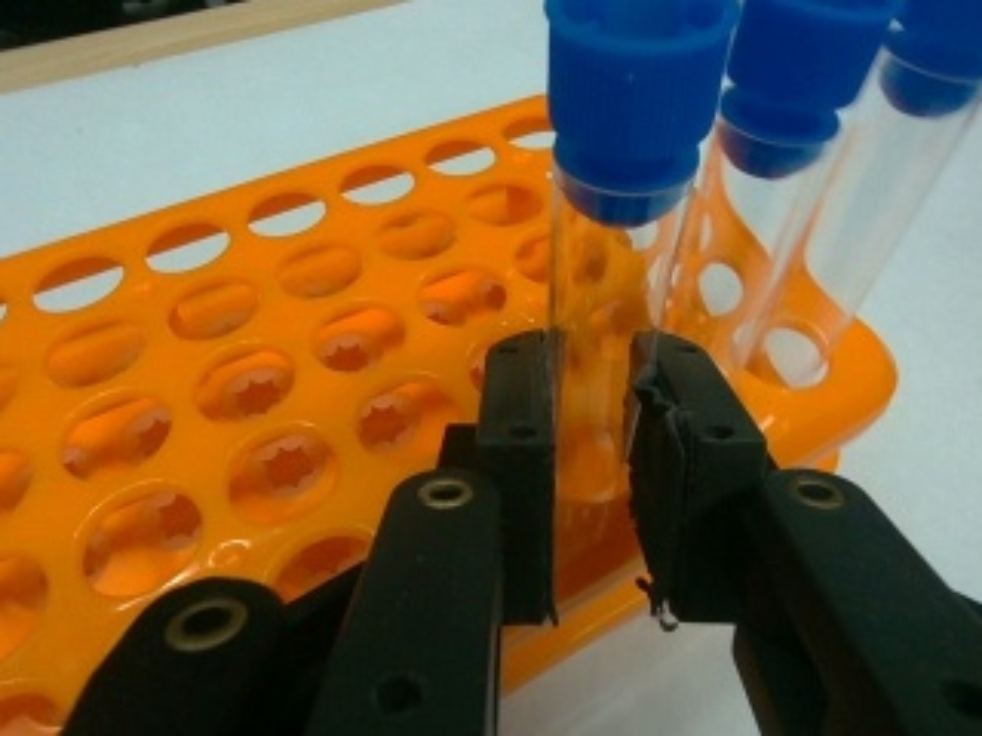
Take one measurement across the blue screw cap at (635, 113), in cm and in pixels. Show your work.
True size: about 1.3 cm
Opposite edges: (550, 113), (713, 113)
Size in pixels = 713 - 550 = 163 px
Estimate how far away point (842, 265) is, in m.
0.108
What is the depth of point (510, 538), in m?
0.078
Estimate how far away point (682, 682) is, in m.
0.134
